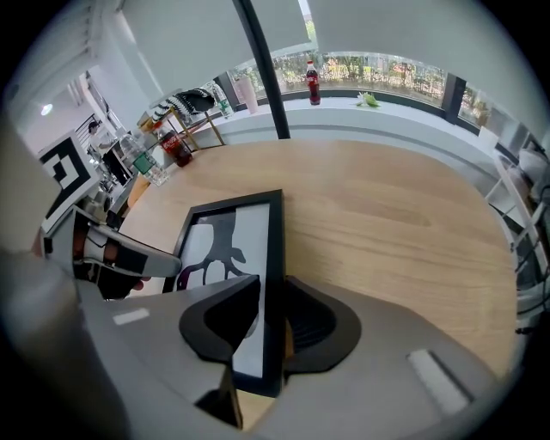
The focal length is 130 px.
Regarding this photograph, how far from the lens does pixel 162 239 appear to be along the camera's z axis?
186 mm

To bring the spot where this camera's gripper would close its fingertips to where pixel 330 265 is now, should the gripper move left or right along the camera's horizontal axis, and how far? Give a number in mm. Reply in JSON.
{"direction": "right", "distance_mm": 55}

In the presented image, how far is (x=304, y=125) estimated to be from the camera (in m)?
0.64

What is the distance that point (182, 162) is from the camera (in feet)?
1.14

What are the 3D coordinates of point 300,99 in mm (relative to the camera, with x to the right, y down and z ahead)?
(174, -811, 724)

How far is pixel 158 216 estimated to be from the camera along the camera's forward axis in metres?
0.24

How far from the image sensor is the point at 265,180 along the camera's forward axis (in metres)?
0.19

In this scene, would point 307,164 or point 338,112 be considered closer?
point 307,164

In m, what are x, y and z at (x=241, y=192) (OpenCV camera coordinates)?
(-0.052, -0.034, 0.191)

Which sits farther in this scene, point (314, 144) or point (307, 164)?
point (314, 144)

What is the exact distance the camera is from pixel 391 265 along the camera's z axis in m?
0.09

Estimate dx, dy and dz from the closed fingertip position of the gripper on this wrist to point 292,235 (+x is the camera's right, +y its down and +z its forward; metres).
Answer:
(0.024, -0.031, 0.024)

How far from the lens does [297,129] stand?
684 millimetres

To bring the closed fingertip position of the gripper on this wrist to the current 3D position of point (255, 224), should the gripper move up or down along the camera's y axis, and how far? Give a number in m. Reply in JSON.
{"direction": "up", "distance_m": 0.042}

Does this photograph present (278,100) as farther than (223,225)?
Yes

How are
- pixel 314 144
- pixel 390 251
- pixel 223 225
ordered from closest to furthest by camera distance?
pixel 390 251 → pixel 223 225 → pixel 314 144

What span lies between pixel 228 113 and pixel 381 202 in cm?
117.5

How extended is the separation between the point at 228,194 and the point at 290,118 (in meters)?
0.70

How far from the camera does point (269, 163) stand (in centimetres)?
21.4

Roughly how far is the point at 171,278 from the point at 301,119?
0.82 m

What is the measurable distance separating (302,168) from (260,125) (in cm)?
79.0

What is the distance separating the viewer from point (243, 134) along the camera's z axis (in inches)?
34.82

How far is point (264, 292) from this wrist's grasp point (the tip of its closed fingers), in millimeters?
18

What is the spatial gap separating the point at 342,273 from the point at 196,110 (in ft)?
3.68

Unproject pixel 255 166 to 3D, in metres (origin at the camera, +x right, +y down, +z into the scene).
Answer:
(-0.035, -0.086, 0.221)

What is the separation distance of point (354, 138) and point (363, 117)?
130 mm

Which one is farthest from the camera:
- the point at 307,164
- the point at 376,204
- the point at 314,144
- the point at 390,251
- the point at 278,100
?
the point at 278,100
